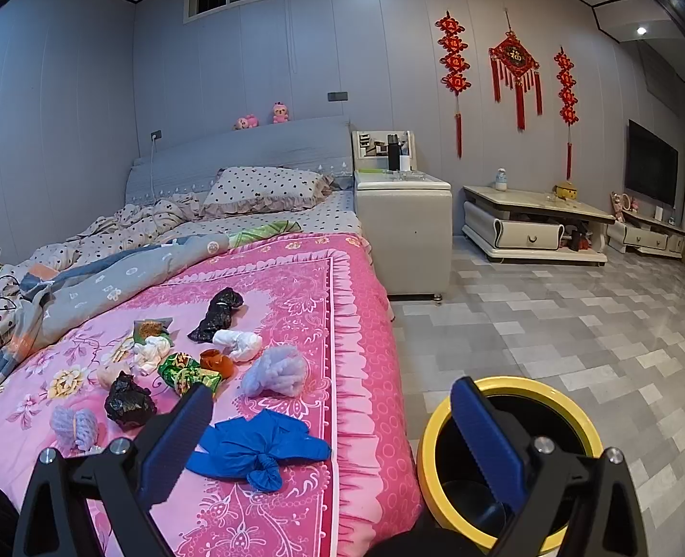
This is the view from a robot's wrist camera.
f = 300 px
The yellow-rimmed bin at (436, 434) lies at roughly 31 cm from the camera.
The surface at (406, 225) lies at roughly 134 cm from the camera.
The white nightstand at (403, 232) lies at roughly 135 cm from the camera.
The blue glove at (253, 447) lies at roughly 22 cm from the camera.
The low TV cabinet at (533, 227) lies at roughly 177 cm from the camera.
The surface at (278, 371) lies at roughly 30 cm from the camera.
